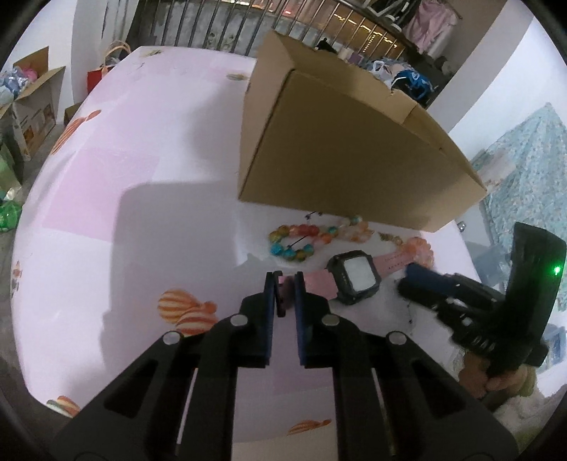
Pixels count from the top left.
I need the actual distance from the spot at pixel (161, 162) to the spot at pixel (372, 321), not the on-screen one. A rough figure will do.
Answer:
It comes to 24 cm.
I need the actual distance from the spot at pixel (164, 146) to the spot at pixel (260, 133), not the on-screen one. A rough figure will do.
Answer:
It comes to 11 cm.
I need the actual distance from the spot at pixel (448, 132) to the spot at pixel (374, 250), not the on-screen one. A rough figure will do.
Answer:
It comes to 134 cm.
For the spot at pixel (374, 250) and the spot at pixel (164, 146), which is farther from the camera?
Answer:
Farther: the spot at pixel (374, 250)
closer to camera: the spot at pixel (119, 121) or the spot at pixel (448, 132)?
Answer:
The spot at pixel (119, 121) sits closer.
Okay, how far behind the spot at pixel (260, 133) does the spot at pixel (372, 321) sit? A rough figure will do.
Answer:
I'd say 4 cm.
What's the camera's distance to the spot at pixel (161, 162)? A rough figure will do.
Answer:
It's about 17 cm away.
